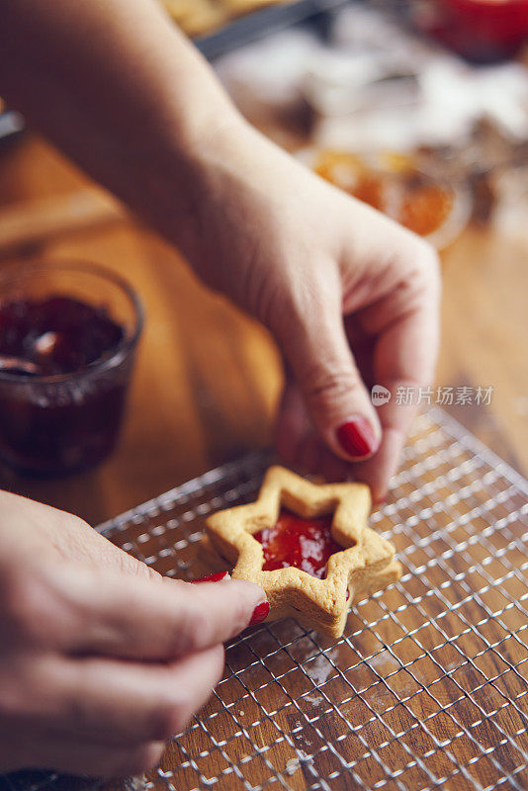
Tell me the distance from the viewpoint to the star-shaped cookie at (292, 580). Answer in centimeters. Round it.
35 centimeters
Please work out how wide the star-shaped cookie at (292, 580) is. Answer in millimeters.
64 millimeters
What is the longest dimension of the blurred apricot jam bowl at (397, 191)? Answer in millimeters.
84 millimeters
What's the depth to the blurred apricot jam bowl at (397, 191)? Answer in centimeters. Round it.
53 centimeters
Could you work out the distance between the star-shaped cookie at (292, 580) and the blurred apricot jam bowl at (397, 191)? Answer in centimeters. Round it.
24 centimeters
